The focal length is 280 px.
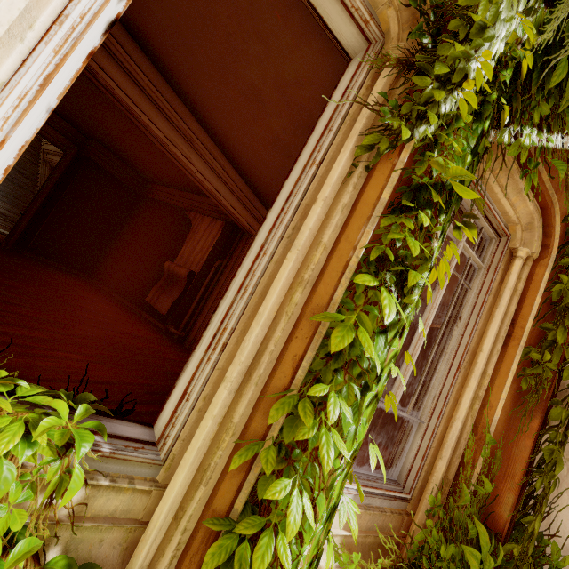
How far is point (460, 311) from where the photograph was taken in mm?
2781

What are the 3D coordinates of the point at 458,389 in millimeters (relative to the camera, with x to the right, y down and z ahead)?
(1604, 972, 2625)

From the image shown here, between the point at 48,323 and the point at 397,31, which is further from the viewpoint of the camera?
the point at 48,323

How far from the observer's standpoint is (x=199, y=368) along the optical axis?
1.44 meters

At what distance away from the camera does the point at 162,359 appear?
15.9 feet

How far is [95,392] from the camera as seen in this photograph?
9.11 feet

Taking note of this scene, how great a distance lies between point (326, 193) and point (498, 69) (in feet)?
4.49

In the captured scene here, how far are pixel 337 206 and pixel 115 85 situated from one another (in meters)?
4.04

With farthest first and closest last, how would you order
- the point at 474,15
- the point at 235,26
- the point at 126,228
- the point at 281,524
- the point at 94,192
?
1. the point at 126,228
2. the point at 94,192
3. the point at 235,26
4. the point at 474,15
5. the point at 281,524

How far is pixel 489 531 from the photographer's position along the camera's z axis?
240 centimetres

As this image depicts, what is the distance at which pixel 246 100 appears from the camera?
379 cm

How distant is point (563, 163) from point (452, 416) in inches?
88.1

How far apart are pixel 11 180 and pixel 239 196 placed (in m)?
11.7

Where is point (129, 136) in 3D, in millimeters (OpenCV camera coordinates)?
(-3760, -3587, 6895)

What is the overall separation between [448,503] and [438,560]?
1.38 feet

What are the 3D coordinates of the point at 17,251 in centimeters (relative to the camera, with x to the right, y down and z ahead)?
(-748, -93, 796)

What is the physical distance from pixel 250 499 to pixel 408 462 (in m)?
1.89

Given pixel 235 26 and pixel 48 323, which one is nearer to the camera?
pixel 235 26

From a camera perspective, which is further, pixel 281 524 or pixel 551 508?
pixel 551 508

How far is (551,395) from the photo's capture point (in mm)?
2664

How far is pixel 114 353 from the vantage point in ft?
13.2

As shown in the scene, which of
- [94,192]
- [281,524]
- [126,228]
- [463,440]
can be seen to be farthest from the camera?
[126,228]

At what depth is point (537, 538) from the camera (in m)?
2.54
